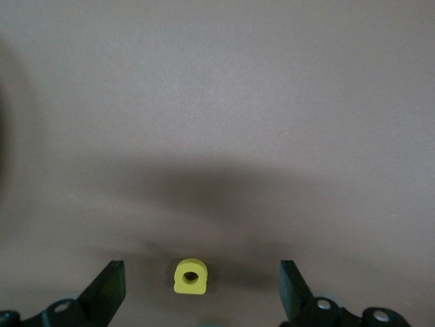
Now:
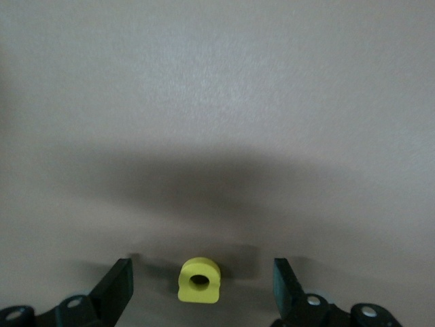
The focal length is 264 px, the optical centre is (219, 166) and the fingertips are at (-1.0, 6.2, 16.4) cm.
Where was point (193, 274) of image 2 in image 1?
[186, 272]
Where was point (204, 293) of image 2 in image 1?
[194, 286]
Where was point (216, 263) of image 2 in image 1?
[204, 263]
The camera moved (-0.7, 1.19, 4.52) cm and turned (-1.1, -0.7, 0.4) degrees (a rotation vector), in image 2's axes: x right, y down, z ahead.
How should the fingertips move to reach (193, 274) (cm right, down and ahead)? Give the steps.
In image 1: (186, 272)
Lens distortion: small
Corrected for the turn = (186, 272) rotated by (1.1, 0.7, -0.4) degrees = (190, 266)
Parallax in y = 266 - 274 = -8 px, too small to triangulate
Depth ~ 15.5 cm
Right of the camera = (x - centre x) * depth / focal length = (193 - 219) * 15.5 / 264 = -1.5 cm
Down from the camera = (y - centre y) * depth / focal length = (274 - 166) * 15.5 / 264 = 6.3 cm
From the fingertips = (right, down, depth) - fingertips = (-1.5, 6.3, 15.5) - (-1.0, 6.2, 16.4) = (-0.5, 0.1, -0.9) cm
Between the fingers? yes
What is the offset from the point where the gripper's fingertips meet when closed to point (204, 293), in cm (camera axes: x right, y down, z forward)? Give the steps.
In image 1: (194, 286)
Lens distortion: small
Corrected for the turn = (194, 286) rotated by (1.1, 0.7, -0.4) degrees = (198, 280)
Parallax in y = 280 - 293 = -13 px
Pixels from centre = 280 - 166 = 114 px
Depth = (focal length * move down - pixels from centre * move ahead) / parallax = (264 * 1.19 - 114 * 4.52) / (-13) = (314.16 - 515.28) / (-13) = -201.12 / (-13) = 15.5 cm
Right of the camera = (x - centre x) * depth / focal length = (204 - 219) * 15.5 / 264 = -0.9 cm
Down from the camera = (y - centre y) * depth / focal length = (293 - 166) * 15.5 / 264 = 7.5 cm
From the fingertips = (right, down, depth) - fingertips = (-0.9, 7.5, 15.5) - (-1.0, 6.2, 16.4) = (0.1, 1.3, -0.9) cm
Between the fingers? maybe
